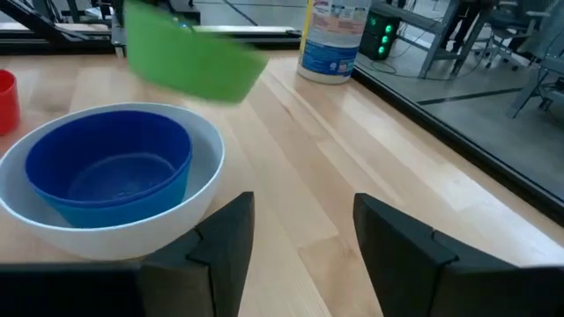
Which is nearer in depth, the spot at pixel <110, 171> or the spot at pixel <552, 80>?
Pretty sure it's the spot at pixel <110, 171>.
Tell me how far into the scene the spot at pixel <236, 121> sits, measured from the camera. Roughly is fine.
I'd estimate 40 cm.
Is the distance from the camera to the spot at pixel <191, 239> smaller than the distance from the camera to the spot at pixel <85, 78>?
Yes.
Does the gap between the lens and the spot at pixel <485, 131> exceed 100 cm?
Yes.
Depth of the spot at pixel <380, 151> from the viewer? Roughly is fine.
38 cm.
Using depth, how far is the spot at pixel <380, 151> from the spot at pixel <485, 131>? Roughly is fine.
That's roughly 254 cm.
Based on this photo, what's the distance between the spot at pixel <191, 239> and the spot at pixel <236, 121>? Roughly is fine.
That's roughly 34 cm.
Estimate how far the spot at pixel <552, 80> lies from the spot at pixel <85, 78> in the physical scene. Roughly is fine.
Roughly 365 cm.
